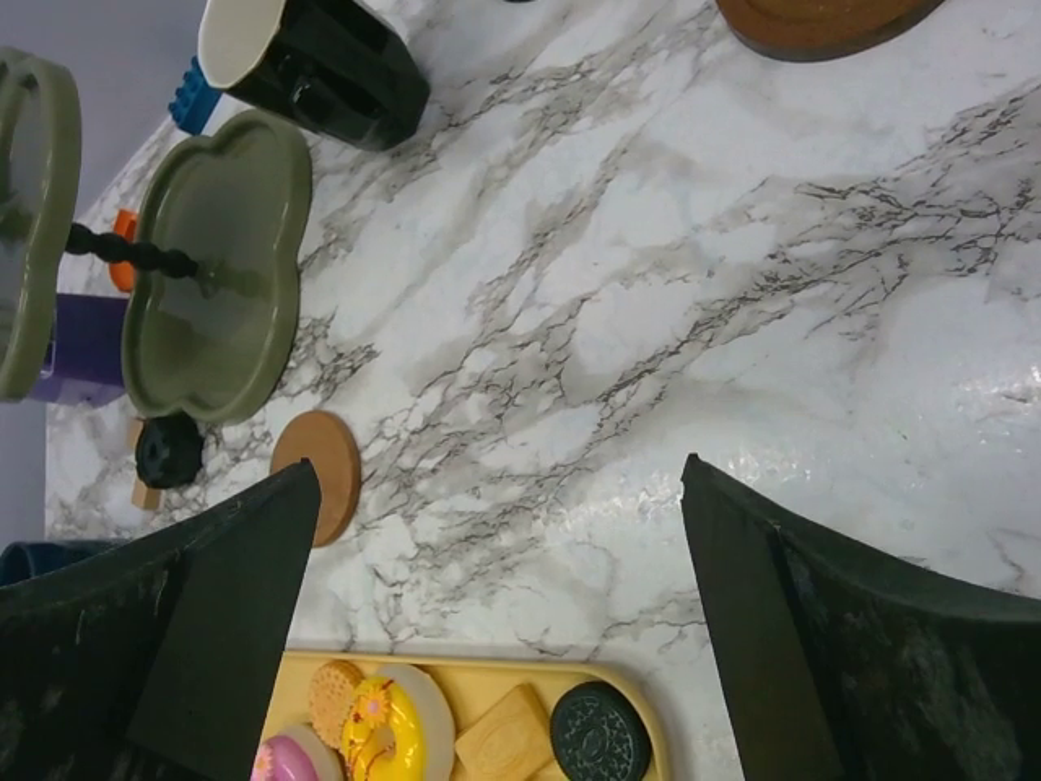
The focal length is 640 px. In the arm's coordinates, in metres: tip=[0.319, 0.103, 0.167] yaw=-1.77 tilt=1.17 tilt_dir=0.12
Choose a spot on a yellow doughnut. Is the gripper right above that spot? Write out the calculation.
Yellow doughnut: at (399, 731)
Spot straight below the gripper: (724, 493)
Gap right in the picture ≈ -0.162 m
Gap up in the picture ≈ -0.113 m
Picture right, in the arm's axes = (cos(yaw), sin(yaw)) = (cos(-1.77), sin(-1.77)) = (-0.198, -0.980)
Picture up, in the arm's axes = (-sin(yaw), cos(yaw)) = (0.980, -0.198)
Move = gap right × picture right + gap up × picture up = -0.162 × (-0.198, -0.980) + (-0.113) × (0.980, -0.198) = (-0.079, 0.181) m
New position = tip + move = (0.319, 0.103) + (-0.079, 0.181) = (0.240, 0.284) m
Distance to move = √((-0.079)² + 0.181²) = 0.197 m
Lined up (within 0.02 m)? 0.197 ≥ 0.02, so no
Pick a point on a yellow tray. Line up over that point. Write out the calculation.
Yellow tray: at (475, 684)
Spot straight below the gripper: (724, 493)
Gap right in the picture ≈ -0.136 m
Gap up in the picture ≈ -0.094 m
Picture right, in the arm's axes = (cos(yaw), sin(yaw)) = (cos(-1.77), sin(-1.77)) = (-0.198, -0.980)
Picture up, in the arm's axes = (-sin(yaw), cos(yaw)) = (0.980, -0.198)
Move = gap right × picture right + gap up × picture up = -0.136 × (-0.198, -0.980) + (-0.094) × (0.980, -0.198) = (-0.065, 0.152) m
New position = tip + move = (0.319, 0.103) + (-0.065, 0.152) = (0.254, 0.255) m
Distance to move = √((-0.065)² + 0.152²) = 0.165 m
Lined up before the move (within 0.02 m)? 0.165 ≥ 0.02, so no
